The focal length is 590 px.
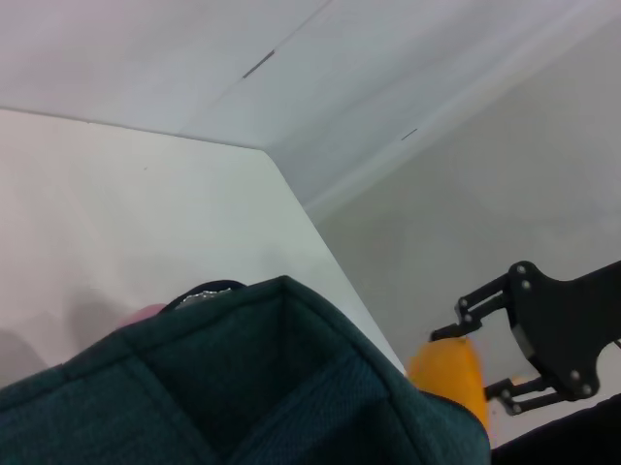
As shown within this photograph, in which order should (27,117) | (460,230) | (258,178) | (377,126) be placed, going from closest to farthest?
(27,117)
(258,178)
(377,126)
(460,230)

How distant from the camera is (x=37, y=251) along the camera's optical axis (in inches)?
15.50

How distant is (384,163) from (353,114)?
1.457 feet

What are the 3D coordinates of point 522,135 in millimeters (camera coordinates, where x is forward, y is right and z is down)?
(1392, 510, -234)

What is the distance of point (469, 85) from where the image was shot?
3.694 feet

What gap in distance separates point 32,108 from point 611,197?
128.7 centimetres

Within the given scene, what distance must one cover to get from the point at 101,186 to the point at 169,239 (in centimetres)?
7.4

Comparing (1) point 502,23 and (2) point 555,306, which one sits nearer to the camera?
(2) point 555,306

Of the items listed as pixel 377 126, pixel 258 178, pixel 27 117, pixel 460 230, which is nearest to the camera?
pixel 27 117

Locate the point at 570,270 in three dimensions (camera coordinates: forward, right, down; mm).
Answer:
(1420, 633, 85)

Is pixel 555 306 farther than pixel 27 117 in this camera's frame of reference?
No

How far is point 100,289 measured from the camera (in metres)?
0.42

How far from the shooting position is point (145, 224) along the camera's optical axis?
0.51 m

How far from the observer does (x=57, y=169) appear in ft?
1.51

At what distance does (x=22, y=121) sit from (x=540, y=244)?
4.096 feet

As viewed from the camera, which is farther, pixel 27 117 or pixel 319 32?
pixel 319 32

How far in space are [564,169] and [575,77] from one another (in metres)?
0.21

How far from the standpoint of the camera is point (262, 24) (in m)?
0.54

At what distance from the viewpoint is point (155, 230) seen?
0.52m

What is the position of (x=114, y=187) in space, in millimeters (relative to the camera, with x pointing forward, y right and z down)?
(506, -161, -41)

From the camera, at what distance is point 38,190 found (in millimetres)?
428

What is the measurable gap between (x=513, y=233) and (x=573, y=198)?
15.5 centimetres

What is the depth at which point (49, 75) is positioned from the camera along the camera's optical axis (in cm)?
44.0
